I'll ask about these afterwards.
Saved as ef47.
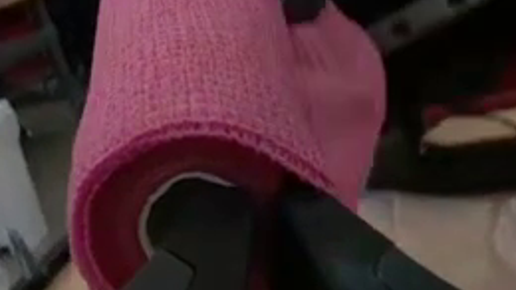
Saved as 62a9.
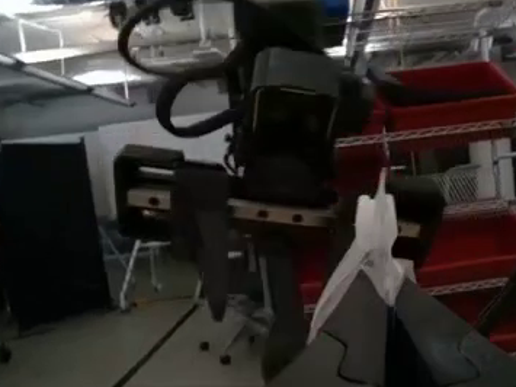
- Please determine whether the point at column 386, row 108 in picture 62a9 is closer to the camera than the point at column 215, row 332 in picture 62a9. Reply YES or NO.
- YES
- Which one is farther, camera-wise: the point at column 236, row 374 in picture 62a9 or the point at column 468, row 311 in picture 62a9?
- The point at column 236, row 374 in picture 62a9
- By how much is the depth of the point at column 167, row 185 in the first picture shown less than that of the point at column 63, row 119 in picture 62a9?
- 5.498m
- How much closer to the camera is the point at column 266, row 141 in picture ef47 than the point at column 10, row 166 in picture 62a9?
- 4.275m
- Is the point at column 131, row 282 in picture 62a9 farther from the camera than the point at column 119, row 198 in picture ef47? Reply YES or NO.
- YES
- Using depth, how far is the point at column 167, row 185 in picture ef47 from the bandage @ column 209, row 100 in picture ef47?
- 0.015m
